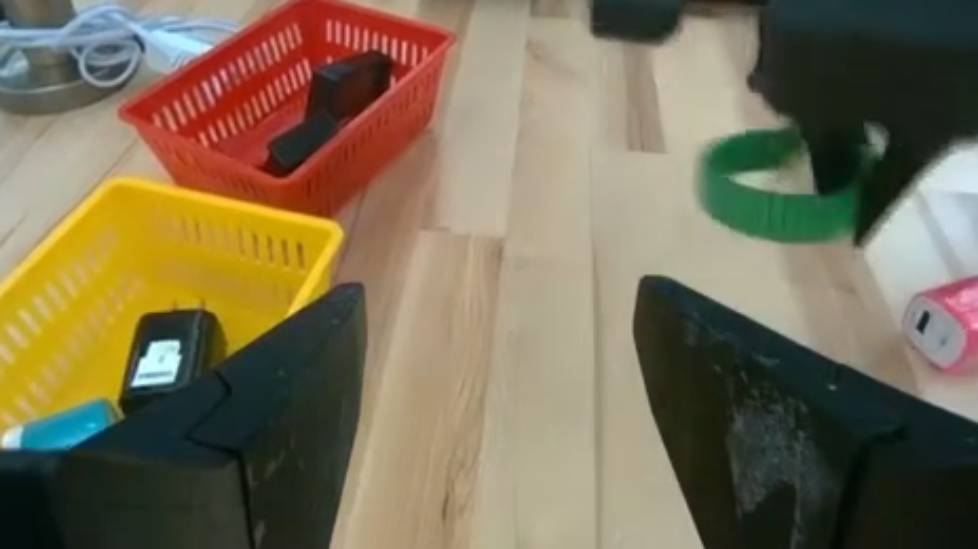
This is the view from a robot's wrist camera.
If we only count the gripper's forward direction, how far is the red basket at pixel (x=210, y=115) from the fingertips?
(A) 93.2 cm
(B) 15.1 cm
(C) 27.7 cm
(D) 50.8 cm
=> C
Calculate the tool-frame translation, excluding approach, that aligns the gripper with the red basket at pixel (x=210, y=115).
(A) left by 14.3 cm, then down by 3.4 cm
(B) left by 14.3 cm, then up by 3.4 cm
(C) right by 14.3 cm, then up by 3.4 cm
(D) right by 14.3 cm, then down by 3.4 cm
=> A
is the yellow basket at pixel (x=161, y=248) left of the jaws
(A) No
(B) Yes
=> B
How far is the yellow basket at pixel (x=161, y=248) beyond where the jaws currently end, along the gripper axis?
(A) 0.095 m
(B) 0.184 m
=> B
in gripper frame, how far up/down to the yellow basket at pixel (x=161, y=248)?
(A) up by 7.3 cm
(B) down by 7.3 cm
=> B
